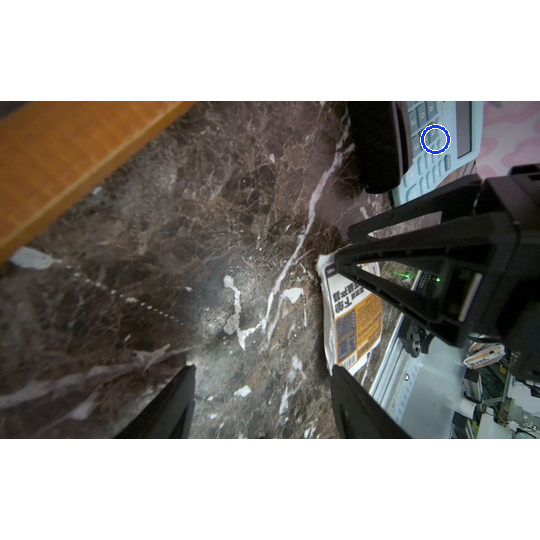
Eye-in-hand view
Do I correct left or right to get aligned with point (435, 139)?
right

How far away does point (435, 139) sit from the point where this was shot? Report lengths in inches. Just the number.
8.1

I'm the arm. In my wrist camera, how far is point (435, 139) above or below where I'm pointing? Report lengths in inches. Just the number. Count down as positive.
-4.5

